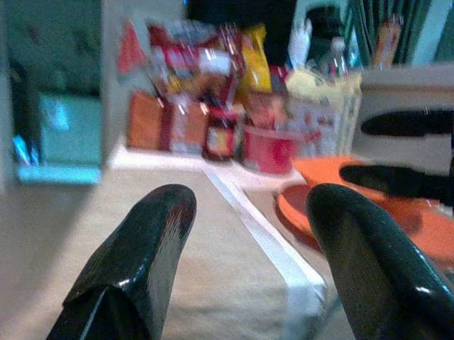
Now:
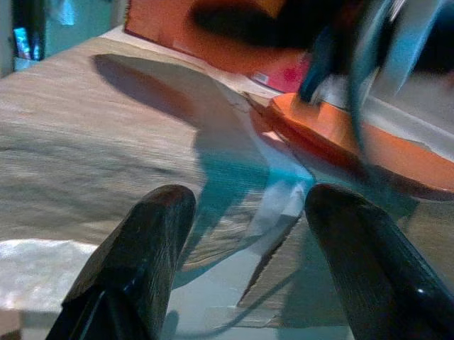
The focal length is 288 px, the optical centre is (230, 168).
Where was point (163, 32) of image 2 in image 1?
[160, 142]
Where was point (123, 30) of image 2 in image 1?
[126, 146]
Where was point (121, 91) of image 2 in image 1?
hidden
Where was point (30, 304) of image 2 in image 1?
out of view
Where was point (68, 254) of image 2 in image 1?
out of view
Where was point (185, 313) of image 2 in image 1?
out of view
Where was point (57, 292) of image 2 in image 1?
out of view
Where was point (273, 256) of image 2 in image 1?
out of view
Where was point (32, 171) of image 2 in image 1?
out of view
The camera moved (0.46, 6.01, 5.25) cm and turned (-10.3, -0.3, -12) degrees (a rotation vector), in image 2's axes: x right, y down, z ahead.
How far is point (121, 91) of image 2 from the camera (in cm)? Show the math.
In image 1: hidden, so can't triangulate
Estimated depth ≈ 23.0 cm
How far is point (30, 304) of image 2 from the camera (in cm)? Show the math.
In image 1: out of view, so can't triangulate
Estimated depth ≈ 19.1 cm
